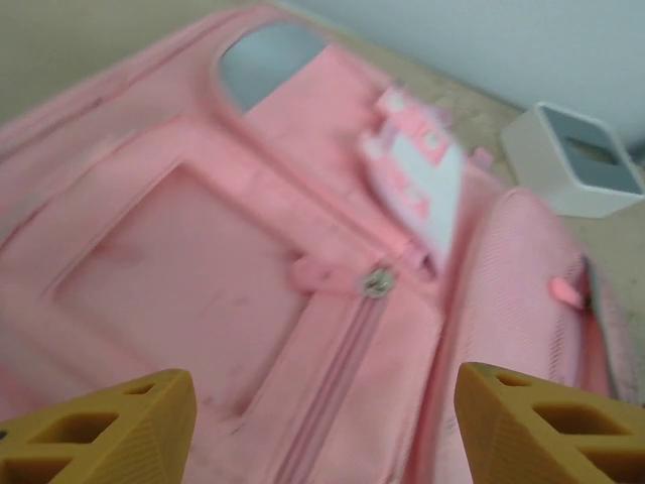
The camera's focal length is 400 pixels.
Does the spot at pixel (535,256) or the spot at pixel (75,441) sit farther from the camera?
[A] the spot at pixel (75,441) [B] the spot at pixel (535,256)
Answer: [B]
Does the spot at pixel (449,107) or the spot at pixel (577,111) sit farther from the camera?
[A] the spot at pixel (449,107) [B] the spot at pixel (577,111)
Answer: [B]
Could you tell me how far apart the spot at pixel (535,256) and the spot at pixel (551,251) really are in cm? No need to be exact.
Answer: 2 cm
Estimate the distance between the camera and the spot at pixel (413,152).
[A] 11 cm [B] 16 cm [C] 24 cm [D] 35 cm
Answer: [C]
